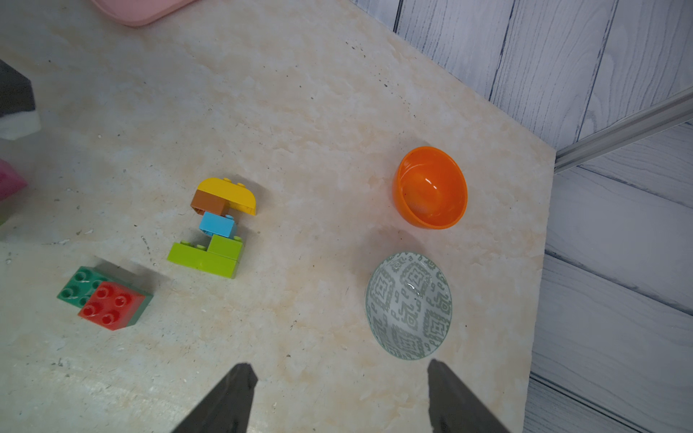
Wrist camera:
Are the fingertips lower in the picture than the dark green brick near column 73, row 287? Yes.
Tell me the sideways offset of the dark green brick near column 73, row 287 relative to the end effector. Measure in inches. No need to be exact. That's 10 in to the left.
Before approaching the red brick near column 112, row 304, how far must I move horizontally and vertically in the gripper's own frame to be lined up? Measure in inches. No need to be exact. It's 8 in to the left and 3 in down in the gripper's frame.
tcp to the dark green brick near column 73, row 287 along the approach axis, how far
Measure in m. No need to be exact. About 0.12 m along the axis.
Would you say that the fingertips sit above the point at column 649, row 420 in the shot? Yes.
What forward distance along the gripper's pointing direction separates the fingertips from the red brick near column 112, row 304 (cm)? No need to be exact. I'd say 11 cm.
